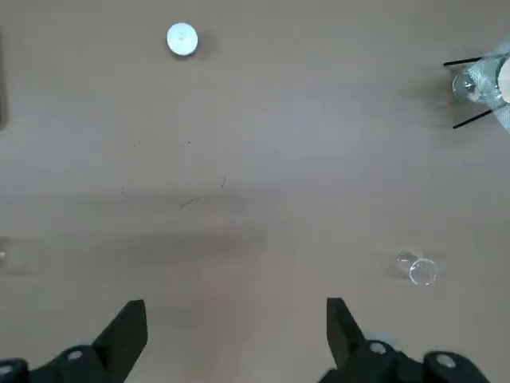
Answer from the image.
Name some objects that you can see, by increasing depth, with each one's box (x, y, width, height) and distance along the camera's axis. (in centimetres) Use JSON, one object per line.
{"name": "white round cap", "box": [167, 22, 31, 34], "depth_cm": 52.7}
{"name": "small clear glass", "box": [452, 69, 33, 35], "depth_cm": 54.5}
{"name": "small clear glass", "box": [397, 251, 42, 35], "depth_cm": 59.6}

